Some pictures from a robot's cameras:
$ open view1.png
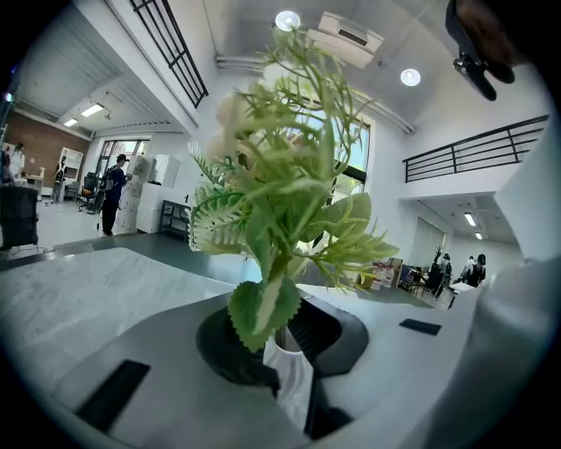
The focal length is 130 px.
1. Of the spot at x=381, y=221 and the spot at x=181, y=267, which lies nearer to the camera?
spot at x=181, y=267
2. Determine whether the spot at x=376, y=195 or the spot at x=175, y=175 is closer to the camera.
spot at x=175, y=175
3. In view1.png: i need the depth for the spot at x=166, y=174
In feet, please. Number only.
7.6
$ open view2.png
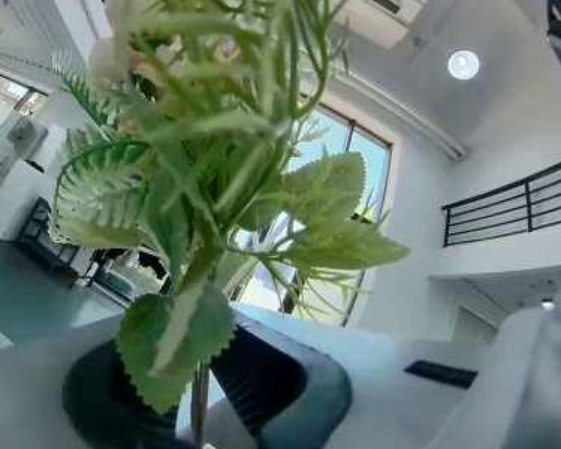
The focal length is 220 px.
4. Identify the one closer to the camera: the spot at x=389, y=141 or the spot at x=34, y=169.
spot at x=34, y=169
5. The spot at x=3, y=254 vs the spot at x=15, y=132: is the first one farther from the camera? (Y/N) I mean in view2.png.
N.
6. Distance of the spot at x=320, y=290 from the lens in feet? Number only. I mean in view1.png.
0.9
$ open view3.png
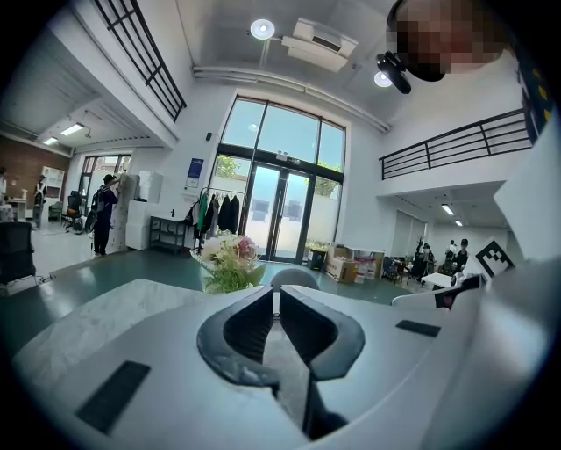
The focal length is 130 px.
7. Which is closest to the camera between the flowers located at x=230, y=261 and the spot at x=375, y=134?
flowers located at x=230, y=261
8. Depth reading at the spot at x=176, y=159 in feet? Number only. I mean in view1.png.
7.9
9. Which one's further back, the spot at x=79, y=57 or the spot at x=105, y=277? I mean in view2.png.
spot at x=105, y=277
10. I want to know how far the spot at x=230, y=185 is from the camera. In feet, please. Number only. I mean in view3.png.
10.1
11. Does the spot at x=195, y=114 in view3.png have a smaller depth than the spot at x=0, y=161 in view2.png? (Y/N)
N.
